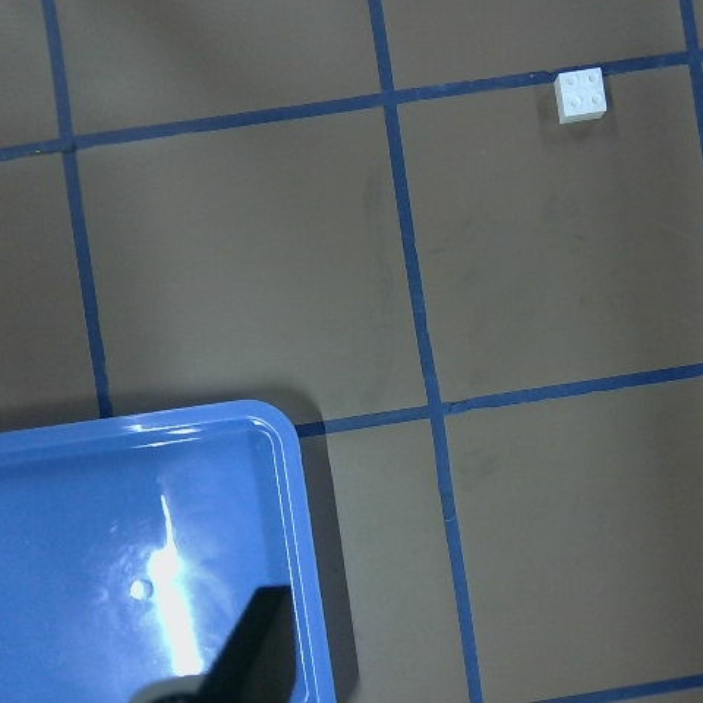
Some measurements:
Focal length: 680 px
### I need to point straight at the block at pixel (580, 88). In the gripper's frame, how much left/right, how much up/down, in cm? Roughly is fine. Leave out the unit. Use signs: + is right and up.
[9, 21]

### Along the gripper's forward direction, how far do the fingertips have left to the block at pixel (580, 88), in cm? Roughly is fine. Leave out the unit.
37

